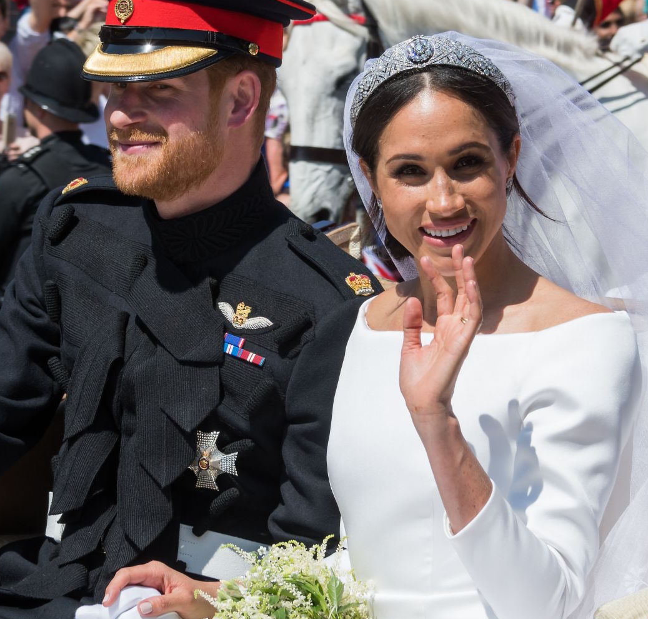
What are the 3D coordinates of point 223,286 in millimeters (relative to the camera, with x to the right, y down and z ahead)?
(-213, -50, 2595)

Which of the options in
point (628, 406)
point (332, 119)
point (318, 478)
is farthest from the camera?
point (332, 119)

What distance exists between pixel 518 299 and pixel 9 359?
3.71 ft

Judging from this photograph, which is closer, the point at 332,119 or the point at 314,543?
the point at 314,543

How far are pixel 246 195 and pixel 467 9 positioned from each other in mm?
3057

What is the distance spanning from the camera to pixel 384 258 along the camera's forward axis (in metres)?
2.96

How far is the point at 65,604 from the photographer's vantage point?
237 centimetres

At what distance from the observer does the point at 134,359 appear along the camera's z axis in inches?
97.9

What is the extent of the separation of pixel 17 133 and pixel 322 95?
61.9 inches

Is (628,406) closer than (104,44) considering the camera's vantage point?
Yes

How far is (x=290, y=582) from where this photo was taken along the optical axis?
213 centimetres

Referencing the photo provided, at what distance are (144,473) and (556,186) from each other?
1.04 meters

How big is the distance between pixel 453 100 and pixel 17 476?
4.84 feet

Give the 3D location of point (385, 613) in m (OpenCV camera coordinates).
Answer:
(0.11, 0.53, 2.14)

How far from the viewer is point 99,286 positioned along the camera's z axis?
2.61 m

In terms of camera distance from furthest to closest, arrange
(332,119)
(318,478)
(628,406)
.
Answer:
(332,119) → (318,478) → (628,406)

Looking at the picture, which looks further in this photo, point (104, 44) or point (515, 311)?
point (104, 44)

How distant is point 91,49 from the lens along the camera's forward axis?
5441 mm

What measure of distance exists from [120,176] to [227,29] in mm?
376

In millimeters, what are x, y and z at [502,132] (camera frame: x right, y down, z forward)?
(313, -309, 2155)

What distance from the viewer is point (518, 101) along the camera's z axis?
7.53 ft

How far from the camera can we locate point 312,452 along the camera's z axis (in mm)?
2384

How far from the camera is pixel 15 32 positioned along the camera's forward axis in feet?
22.7
